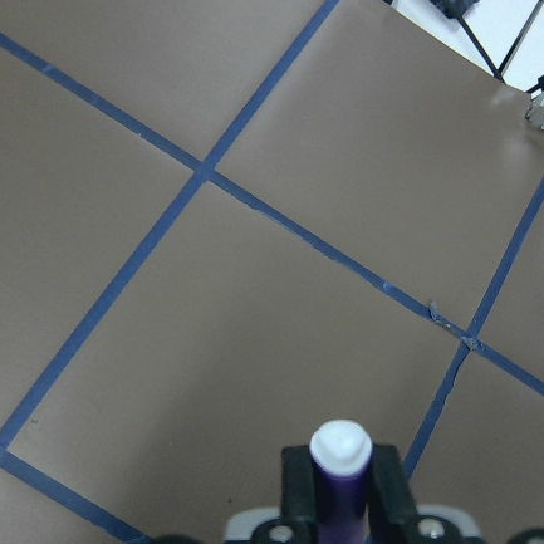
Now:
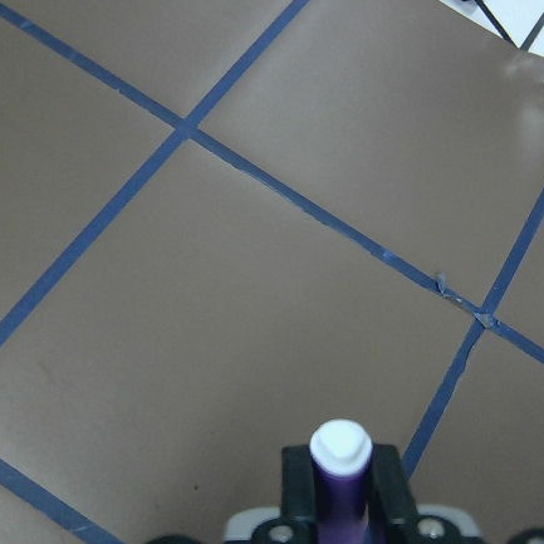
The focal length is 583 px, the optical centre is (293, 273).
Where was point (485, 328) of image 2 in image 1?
[470, 350]
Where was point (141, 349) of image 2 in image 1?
[176, 381]
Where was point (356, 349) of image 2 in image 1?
[361, 373]
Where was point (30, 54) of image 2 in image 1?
[55, 99]
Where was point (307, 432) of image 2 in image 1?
hidden
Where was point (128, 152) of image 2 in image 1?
[153, 196]
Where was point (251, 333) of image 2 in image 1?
[271, 363]
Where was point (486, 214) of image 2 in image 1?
[472, 244]
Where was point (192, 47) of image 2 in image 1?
[206, 88]
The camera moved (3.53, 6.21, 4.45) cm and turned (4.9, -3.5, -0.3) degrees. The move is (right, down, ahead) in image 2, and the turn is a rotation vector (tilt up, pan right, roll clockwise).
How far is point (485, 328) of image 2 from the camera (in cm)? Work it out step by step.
Match in image 1: (470, 350)
Lens distortion: small
With the camera's turn undone = (470, 350) rotated by (-4.9, 3.5, 0.3) degrees = (512, 405)
Disparity in y = 405 - 328 = 77 px
Pixels from centre = 405 - 273 = 132 px
Depth = (focal length × move down - pixels from centre × move ahead) / disparity = (583 × 6.21 - 132 × 4.45) / 77 = (3620.43 - 587.4) / 77 = 3033.03 / 77 = 39.4 cm
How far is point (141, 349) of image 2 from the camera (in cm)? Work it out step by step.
Match in image 1: (176, 381)
Lens distortion: small
With the camera's turn undone = (176, 381) rotated by (-4.9, 3.5, 0.3) degrees = (210, 432)
Disparity in y = 432 - 349 = 83 px
Pixels from centre = 432 - 273 = 159 px
Depth = (focal length × move down - pixels from centre × move ahead) / disparity = (583 × 6.21 - 159 × 4.45) / 83 = (3620.43 - 707.55) / 83 = 2912.88 / 83 = 35.1 cm
